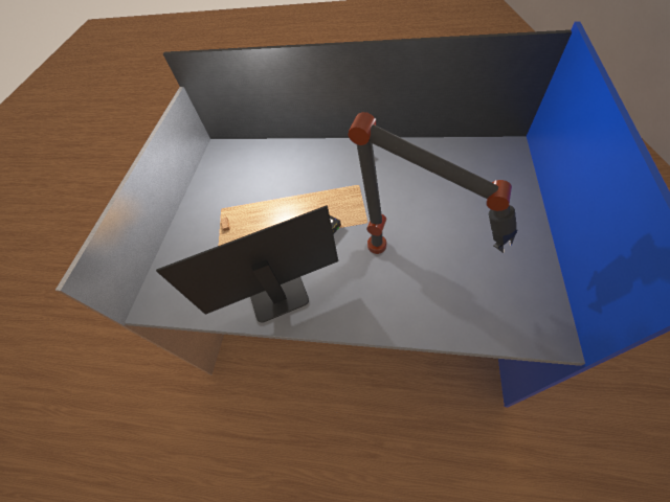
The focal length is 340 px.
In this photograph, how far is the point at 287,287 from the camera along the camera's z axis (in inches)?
54.86

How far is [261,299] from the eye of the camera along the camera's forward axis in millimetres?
1376

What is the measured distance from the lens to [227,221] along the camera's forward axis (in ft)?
5.280

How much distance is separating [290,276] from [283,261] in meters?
0.111

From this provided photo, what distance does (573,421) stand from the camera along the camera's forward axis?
5.849ft

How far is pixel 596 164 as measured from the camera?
43.85 inches

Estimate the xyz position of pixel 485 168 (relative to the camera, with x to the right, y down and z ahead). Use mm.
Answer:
(722, -395, 1632)

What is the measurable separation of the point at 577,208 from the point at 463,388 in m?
1.183

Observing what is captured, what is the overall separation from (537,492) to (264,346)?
5.358 ft

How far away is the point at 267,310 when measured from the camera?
1348 mm

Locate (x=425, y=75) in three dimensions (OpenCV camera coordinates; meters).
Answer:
(0.405, -0.785, 1.519)

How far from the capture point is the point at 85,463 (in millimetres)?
1935

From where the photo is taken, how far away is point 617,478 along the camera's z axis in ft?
5.379

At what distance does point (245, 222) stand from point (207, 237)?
0.188 meters

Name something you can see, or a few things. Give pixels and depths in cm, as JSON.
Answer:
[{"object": "monitor", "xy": [262, 259], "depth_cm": 114.7}]

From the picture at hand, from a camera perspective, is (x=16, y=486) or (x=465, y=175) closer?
(x=465, y=175)

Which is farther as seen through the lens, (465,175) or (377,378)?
(377,378)
